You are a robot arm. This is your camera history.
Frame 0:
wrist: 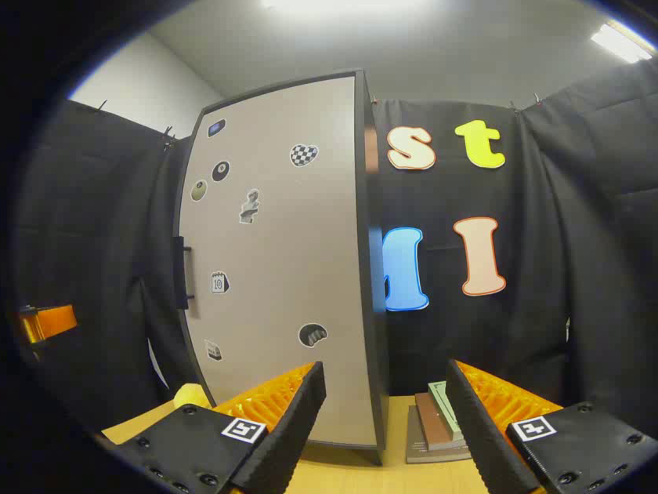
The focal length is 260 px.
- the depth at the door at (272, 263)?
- Roughly 0.397 metres
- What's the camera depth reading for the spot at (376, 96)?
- Roughly 1.084 metres
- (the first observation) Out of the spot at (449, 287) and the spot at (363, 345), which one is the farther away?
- The spot at (449, 287)
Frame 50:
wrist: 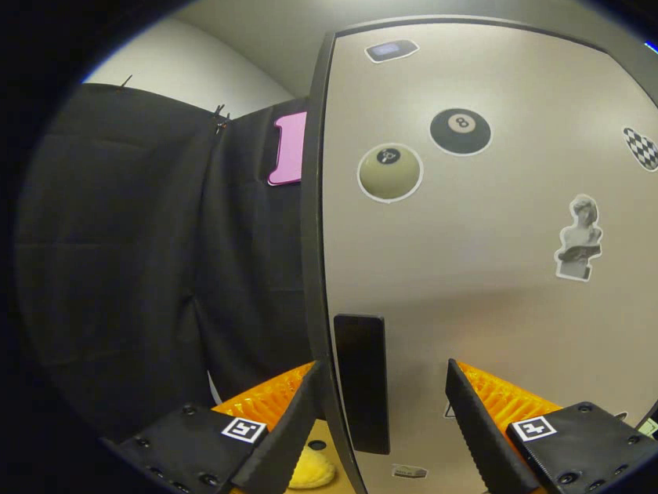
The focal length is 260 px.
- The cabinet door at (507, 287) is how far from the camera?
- Roughly 0.126 metres
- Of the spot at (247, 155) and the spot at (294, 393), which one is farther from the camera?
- The spot at (247, 155)
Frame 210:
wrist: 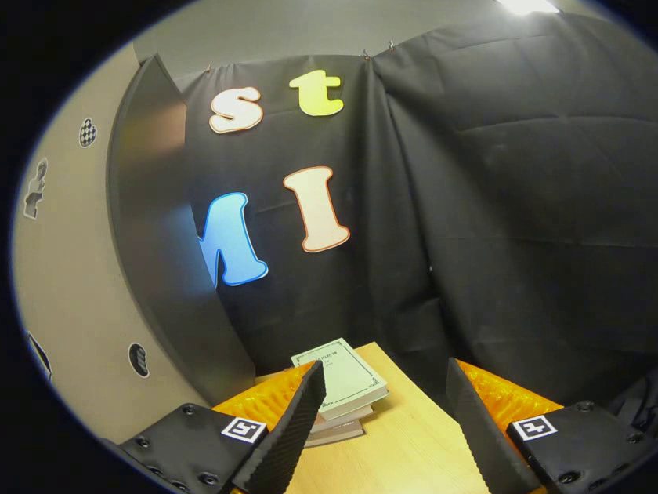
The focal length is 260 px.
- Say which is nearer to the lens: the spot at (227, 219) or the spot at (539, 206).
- The spot at (539, 206)
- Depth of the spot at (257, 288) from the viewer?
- Roughly 0.761 metres
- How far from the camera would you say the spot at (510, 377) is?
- Roughly 0.522 metres
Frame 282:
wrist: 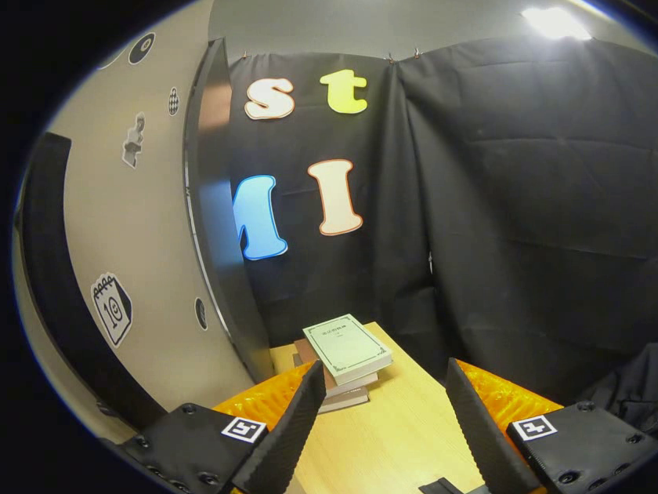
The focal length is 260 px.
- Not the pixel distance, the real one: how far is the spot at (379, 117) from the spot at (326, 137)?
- Roughly 0.275 metres
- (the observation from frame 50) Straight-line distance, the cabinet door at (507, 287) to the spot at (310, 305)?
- Roughly 0.138 metres
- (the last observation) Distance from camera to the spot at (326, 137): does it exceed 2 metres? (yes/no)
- No
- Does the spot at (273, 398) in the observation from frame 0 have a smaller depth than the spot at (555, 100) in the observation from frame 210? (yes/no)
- Yes
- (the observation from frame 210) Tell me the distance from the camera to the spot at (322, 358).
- Roughly 0.572 metres
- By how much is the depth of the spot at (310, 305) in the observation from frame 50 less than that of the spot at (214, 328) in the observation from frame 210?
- 0.266 metres
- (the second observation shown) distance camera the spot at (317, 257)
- Roughly 0.179 metres
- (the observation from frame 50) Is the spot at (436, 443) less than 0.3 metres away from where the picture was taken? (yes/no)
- Yes
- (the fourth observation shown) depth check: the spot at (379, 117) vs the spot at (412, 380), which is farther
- The spot at (379, 117)
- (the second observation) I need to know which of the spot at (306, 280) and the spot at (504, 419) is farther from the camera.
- The spot at (306, 280)
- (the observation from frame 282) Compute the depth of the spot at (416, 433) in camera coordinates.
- Roughly 0.361 metres
